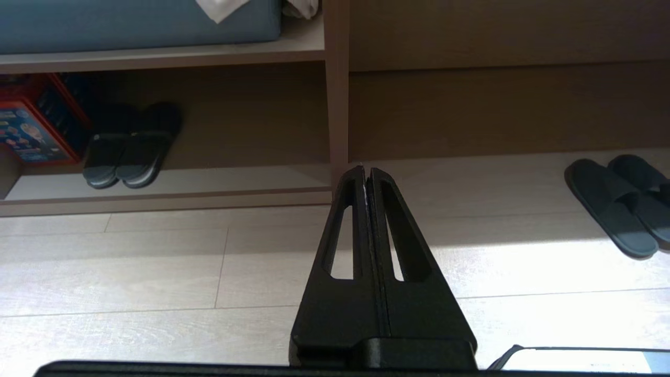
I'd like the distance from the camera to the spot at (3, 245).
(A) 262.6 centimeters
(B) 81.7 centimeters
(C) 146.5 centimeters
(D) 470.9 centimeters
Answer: (B)
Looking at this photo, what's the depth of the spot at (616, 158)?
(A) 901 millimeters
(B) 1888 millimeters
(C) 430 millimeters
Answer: (A)
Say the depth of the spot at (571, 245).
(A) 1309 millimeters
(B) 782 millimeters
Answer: (B)
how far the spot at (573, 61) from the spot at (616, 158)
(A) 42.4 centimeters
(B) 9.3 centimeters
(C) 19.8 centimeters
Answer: (A)
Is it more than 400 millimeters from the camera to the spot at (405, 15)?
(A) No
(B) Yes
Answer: (B)
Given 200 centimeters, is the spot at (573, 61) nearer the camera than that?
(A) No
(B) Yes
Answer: (B)
